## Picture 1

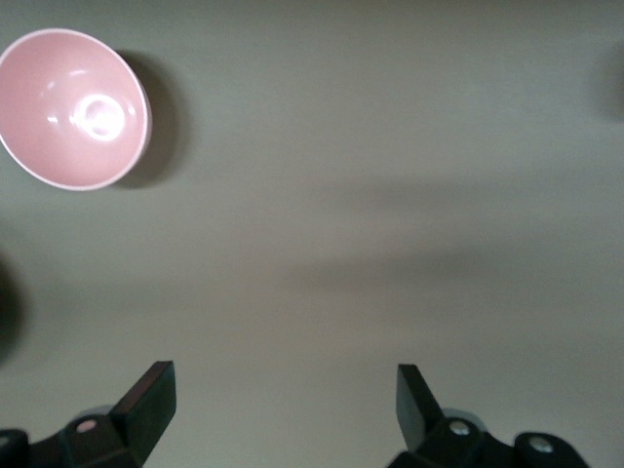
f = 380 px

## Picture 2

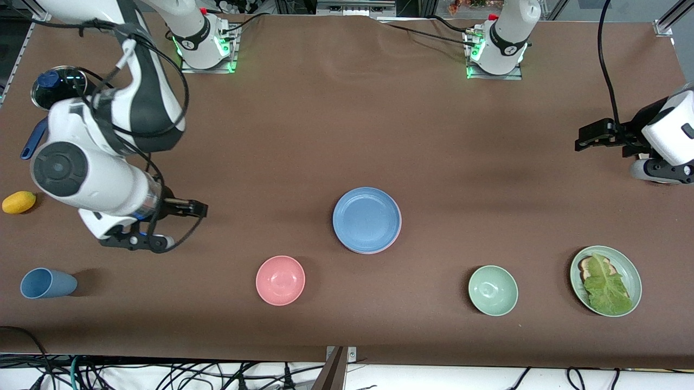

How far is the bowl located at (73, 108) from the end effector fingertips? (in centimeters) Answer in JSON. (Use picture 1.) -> {"answer_cm": 35.8}
